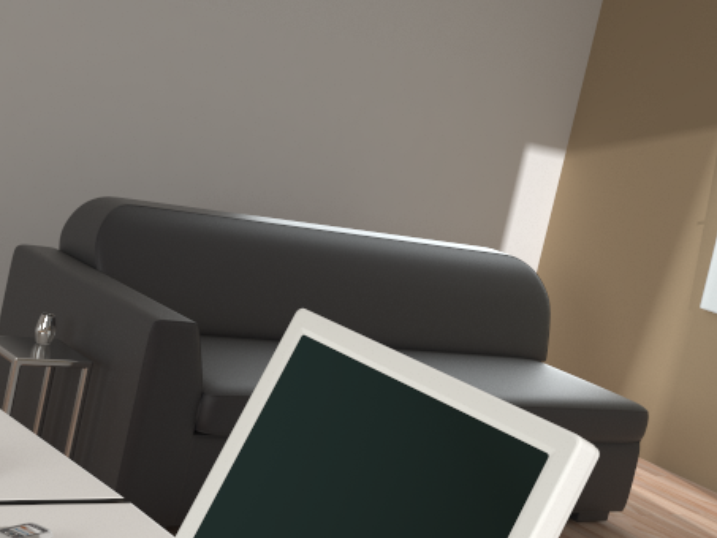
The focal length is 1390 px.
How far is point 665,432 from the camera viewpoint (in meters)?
6.35

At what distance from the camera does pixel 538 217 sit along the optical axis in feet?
22.8

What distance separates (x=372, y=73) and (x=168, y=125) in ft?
3.40

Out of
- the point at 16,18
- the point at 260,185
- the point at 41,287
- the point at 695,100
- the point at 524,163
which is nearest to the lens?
the point at 41,287

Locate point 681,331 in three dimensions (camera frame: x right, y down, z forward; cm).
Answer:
(145, 28, 633)

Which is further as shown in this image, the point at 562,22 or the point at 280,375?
the point at 562,22

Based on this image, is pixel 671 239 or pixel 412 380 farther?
pixel 671 239

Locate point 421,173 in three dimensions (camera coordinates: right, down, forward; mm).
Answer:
(290, -442, 6400)

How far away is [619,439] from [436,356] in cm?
72

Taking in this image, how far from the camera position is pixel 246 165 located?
19.0 feet

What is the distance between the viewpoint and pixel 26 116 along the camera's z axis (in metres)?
5.13

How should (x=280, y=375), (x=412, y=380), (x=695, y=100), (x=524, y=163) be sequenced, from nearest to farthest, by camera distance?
(x=412, y=380), (x=280, y=375), (x=695, y=100), (x=524, y=163)

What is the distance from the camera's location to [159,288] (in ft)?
14.6

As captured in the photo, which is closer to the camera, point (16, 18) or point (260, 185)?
point (16, 18)

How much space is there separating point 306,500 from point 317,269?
3.39 metres

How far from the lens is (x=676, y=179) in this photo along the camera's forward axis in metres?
6.42

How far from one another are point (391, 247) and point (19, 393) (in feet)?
5.08

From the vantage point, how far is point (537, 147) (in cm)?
682

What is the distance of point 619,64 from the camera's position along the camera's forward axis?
673 cm

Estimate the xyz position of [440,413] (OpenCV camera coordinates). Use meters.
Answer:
(0.09, 0.15, 1.46)

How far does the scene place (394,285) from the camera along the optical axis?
513cm

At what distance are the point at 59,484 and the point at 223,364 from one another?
80.6 inches

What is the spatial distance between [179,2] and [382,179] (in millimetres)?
1340
